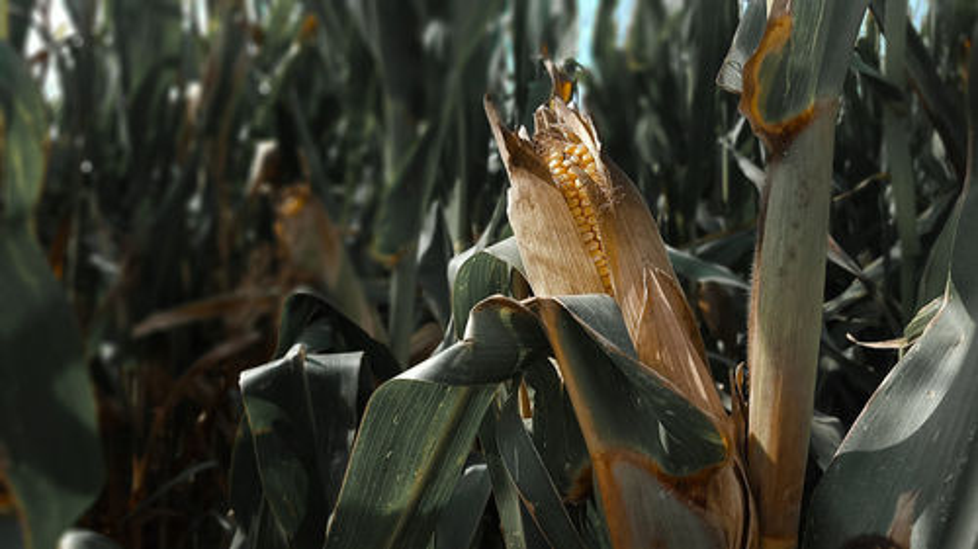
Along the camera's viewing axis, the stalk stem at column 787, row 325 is 790mm out.
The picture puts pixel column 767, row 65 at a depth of 789mm.
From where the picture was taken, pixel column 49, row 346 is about 704mm away.
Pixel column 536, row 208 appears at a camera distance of 840mm.
